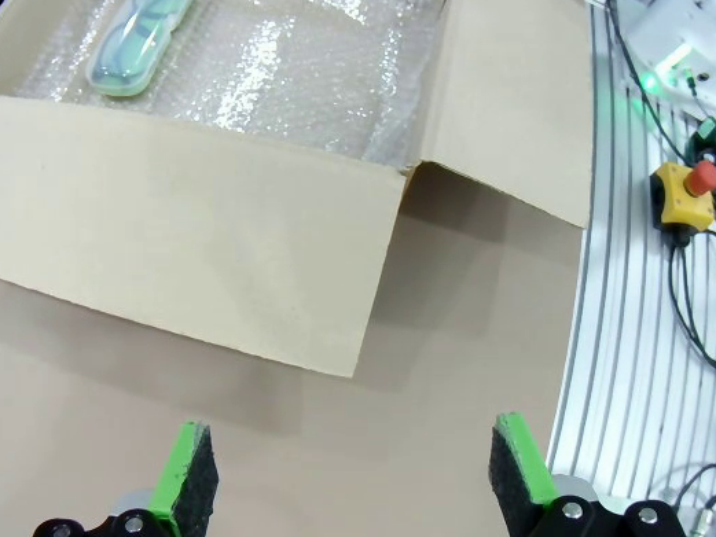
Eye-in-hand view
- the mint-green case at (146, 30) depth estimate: 39 cm
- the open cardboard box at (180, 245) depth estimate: 29 cm
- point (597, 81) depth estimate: 67 cm
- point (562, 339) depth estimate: 38 cm
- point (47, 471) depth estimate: 30 cm
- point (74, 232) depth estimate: 29 cm
